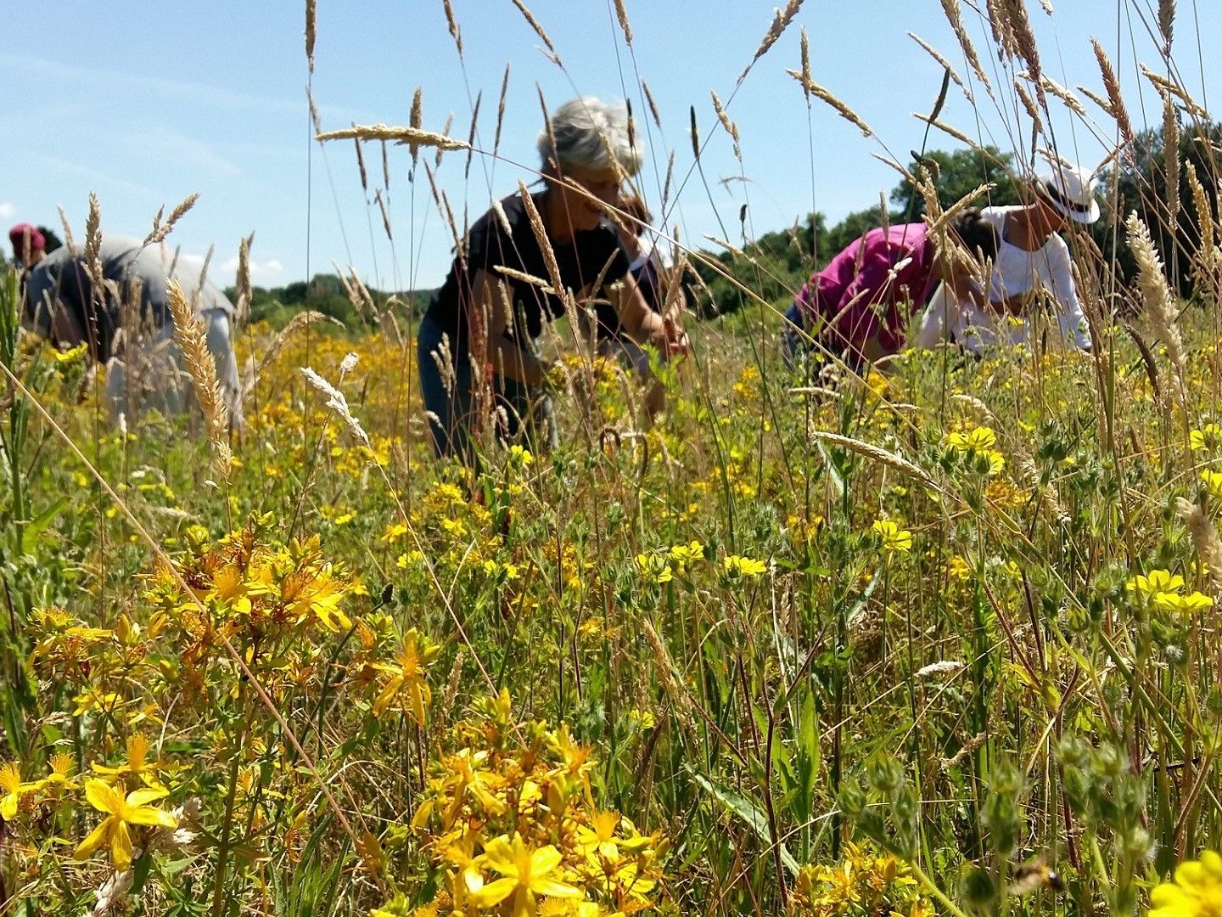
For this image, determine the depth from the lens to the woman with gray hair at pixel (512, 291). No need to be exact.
approx. 4.37 meters

